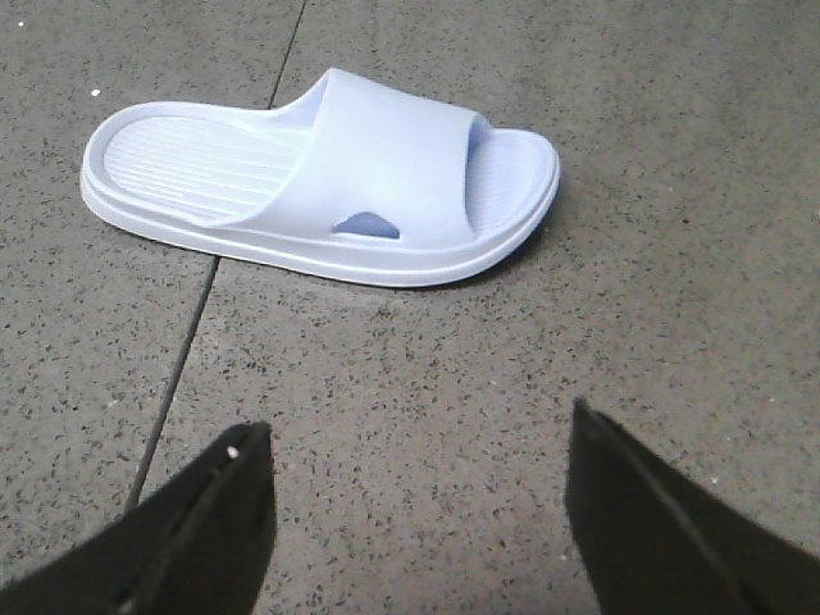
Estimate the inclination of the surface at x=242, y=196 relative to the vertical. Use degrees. 85
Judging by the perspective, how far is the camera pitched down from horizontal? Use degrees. 53
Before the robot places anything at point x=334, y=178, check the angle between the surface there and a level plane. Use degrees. 36
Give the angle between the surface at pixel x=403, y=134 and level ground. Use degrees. 18
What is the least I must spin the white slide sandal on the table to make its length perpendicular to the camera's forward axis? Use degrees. 7
